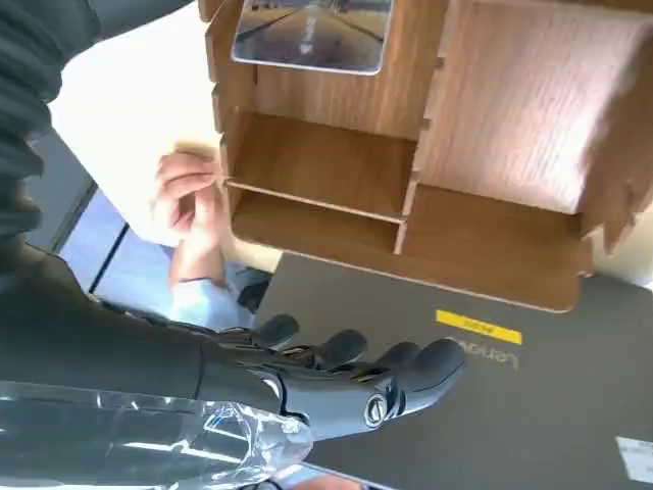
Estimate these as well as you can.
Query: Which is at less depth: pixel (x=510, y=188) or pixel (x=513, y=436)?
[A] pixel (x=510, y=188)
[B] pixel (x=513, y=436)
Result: [A]
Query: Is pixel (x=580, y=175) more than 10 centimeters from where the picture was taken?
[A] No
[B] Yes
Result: [B]
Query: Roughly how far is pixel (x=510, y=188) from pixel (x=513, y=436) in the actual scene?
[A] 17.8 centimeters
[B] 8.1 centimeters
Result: [A]
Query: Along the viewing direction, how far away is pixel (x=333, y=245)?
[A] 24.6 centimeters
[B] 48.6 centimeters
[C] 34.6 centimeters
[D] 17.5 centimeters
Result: [A]
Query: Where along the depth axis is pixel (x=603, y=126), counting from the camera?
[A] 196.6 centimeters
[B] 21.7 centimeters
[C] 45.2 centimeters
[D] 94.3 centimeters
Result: [B]
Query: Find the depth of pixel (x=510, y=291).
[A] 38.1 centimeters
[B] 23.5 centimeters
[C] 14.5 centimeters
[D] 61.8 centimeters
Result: [B]
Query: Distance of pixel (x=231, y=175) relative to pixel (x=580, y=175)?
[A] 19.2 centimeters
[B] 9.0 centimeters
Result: [A]
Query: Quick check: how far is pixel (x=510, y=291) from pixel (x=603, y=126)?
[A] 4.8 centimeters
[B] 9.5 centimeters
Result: [B]
